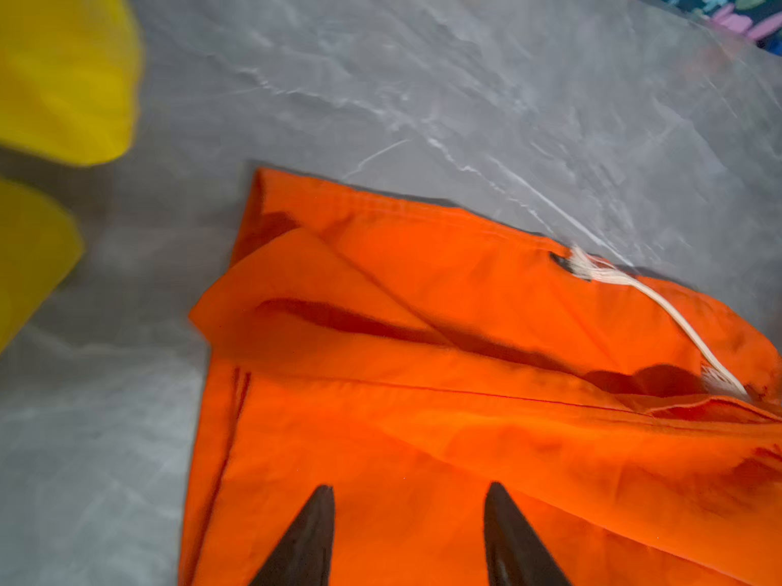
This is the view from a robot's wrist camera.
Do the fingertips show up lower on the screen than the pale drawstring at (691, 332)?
Yes.
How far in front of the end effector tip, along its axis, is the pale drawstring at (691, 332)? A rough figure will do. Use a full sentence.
The forward distance from the fingertips along the tool axis to the pale drawstring at (691, 332) is 177 mm.
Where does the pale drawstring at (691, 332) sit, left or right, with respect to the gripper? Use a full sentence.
To bring the tool in line with the pale drawstring at (691, 332), nudge it right.
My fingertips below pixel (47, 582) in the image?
No.
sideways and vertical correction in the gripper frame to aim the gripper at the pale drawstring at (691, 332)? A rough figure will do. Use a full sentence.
It's 231 mm right and 54 mm down in the gripper's frame.
